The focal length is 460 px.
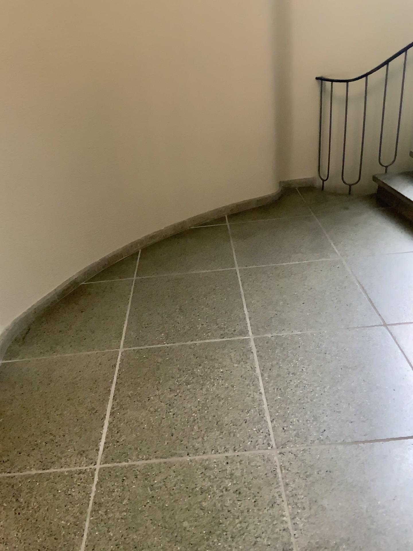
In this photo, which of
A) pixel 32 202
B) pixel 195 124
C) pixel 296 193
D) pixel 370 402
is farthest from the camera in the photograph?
pixel 296 193

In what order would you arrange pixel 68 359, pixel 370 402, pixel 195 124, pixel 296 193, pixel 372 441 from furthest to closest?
pixel 296 193, pixel 195 124, pixel 68 359, pixel 370 402, pixel 372 441

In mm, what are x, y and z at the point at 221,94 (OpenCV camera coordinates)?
(117, -1278, 3340)

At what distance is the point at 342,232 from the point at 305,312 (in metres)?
1.05

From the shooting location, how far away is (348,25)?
3.57 metres

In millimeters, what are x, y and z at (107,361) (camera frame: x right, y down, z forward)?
(-486, 457, 2266)

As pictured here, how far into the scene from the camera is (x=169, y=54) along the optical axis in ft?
9.92

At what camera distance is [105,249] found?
313 cm

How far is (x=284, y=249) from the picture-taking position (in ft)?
10.3

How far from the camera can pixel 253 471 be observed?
1.65 m

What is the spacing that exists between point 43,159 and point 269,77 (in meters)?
1.89

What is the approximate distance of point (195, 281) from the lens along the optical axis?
9.41 feet

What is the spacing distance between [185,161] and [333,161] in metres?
1.46

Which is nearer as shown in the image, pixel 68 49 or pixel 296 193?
pixel 68 49

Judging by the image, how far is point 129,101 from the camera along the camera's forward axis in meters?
2.95

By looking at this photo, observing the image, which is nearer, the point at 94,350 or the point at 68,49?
the point at 94,350

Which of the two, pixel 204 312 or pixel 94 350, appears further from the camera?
pixel 204 312

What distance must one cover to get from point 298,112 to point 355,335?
7.53 feet

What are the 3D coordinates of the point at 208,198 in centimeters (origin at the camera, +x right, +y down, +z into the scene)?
(2, -57, 365)

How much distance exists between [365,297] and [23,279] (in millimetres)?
1920

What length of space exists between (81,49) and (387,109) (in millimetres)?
2571

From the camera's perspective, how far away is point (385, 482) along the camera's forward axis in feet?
5.15

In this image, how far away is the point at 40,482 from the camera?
66.7 inches
